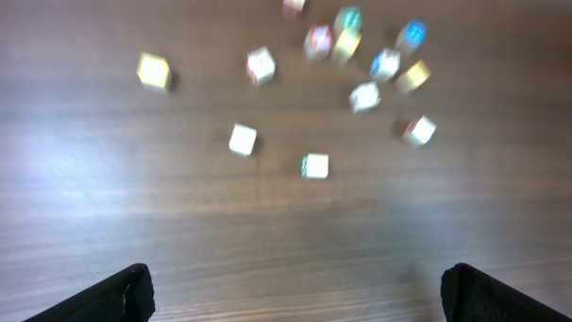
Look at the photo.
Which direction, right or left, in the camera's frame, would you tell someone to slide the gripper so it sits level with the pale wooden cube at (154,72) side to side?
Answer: left
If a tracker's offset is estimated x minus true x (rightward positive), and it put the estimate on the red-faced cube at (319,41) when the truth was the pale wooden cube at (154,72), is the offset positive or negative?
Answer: positive
